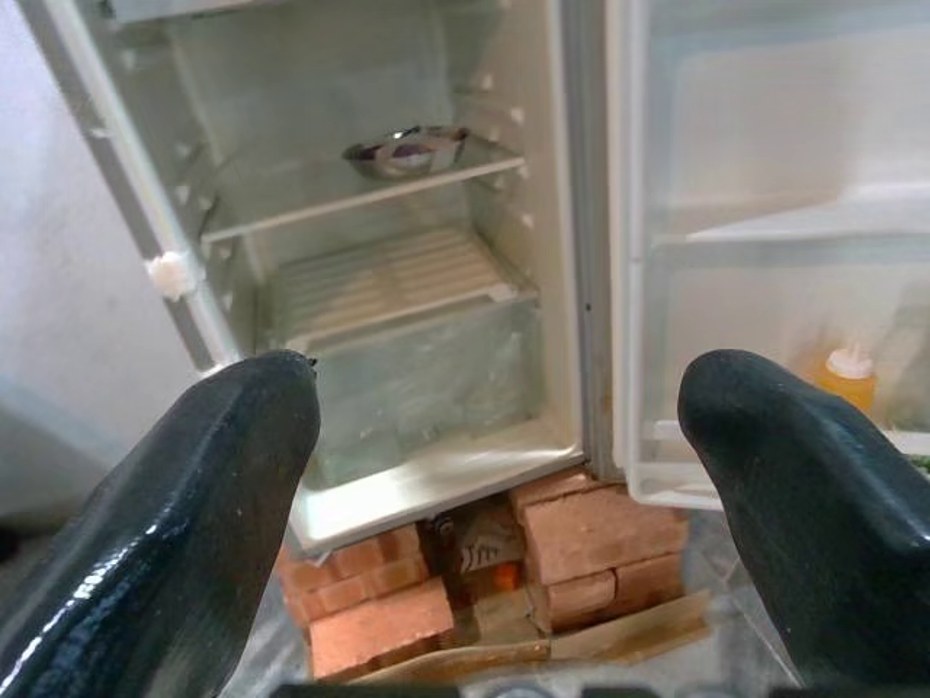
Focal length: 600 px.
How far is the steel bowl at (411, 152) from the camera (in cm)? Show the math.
Real span ≈ 13.3 cm
Endpoints: (354, 165), (464, 140)
Apparent span = √((464 - 354)² + (165 - 140)²) = 113 px
Depth = focal length × real span / apparent span = 600 × 13.3 / 113 = 70.6 cm
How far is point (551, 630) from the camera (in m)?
0.827
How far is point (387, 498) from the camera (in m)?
0.815
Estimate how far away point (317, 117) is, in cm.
84.2
